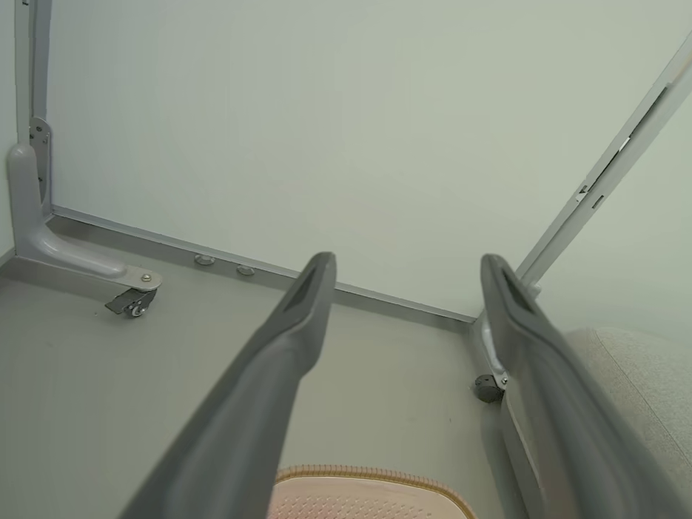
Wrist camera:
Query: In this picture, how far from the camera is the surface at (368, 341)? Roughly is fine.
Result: Its depth is about 82 cm.
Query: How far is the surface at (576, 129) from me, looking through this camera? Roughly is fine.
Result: Roughly 63 cm.
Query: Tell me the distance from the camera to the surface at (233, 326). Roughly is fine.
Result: About 73 cm from the camera.
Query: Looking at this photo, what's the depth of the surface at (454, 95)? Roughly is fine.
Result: Approximately 59 cm.
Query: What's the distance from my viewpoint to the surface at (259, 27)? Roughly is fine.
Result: I'd estimate 53 cm.
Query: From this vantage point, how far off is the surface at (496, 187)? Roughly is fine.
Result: 69 cm.
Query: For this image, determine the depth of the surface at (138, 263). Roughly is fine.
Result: 76 cm from the camera.
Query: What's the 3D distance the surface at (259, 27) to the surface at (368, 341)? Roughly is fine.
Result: Roughly 62 cm in a straight line.
